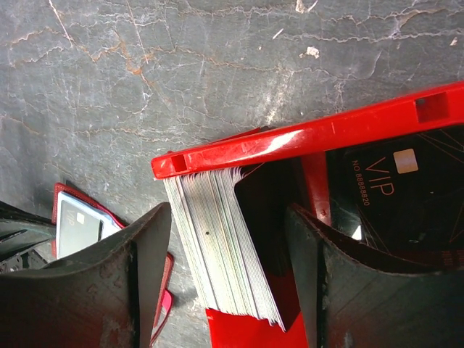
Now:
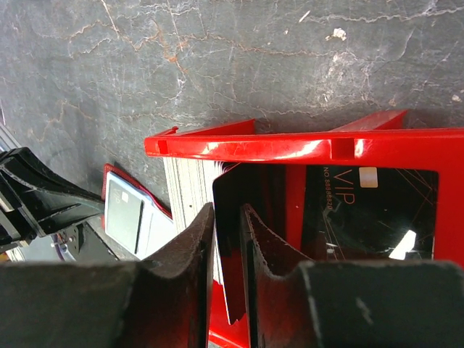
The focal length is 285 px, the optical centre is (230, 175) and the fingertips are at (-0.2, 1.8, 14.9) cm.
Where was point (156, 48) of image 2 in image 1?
[117, 59]
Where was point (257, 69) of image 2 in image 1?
[229, 83]
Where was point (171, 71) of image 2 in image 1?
[135, 84]
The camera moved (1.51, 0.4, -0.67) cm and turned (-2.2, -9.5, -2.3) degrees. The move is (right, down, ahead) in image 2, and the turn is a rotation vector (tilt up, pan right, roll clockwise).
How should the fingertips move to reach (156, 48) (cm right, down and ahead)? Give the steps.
In image 1: (117, 59)
Lens distortion: small
Corrected for the turn = (117, 59) rotated by (2.2, 9.5, 2.3) degrees = (172, 49)
Parallax in x = 172 - 156 = 16 px
Pixels from centre = 172 - 230 = -58 px
Depth = (focal length * move right - pixels from centre * move ahead) / parallax = (285 * 1.51 - (-58) * (-0.67)) / 16 = (430.35 - 38.86) / 16 = 391.49 / 16 = 24.5 cm
Right of the camera = (x - centre x) * depth / focal length = (156 - 230) * 24.5 / 285 = -6.4 cm
Down from the camera = (y - centre y) * depth / focal length = (48 - 175) * 24.5 / 285 = -10.9 cm
From the fingertips = (right, down, depth) - fingertips = (-6.4, -10.9, 24.5) - (-0.2, 1.8, 14.9) = (-6.2, -12.7, 9.6) cm
Between the fingers? no
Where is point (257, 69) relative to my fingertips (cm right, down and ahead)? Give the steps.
In image 1: (229, 83)
Lens distortion: small
Corrected for the turn = (229, 83) rotated by (2.2, 9.5, 2.3) degrees = (281, 70)
Parallax in x = 281 - 257 = 24 px
Pixels from centre = 281 - 230 = 51 px
Depth = (focal length * move right - pixels from centre * move ahead) / parallax = (285 * 1.51 - 51 * (-0.67)) / 24 = (430.35 - (-34.17)) / 24 = 464.52 / 24 = 19.4 cm
Right of the camera = (x - centre x) * depth / focal length = (257 - 230) * 19.4 / 285 = 1.8 cm
Down from the camera = (y - centre y) * depth / focal length = (69 - 175) * 19.4 / 285 = -7.2 cm
From the fingertips = (right, down, depth) - fingertips = (1.8, -7.2, 19.4) - (-0.2, 1.8, 14.9) = (2.0, -9.0, 4.5) cm
Between the fingers? no
